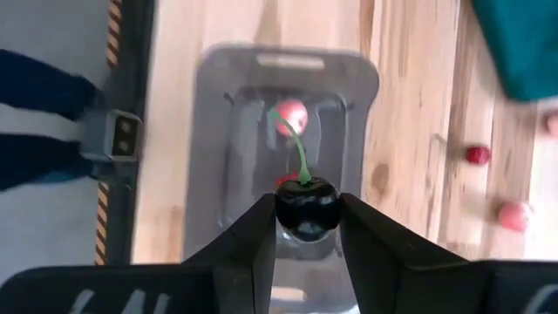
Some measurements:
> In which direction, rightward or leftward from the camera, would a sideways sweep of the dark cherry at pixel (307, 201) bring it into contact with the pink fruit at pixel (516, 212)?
rightward
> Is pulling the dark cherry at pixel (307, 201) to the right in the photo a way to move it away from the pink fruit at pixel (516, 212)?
no
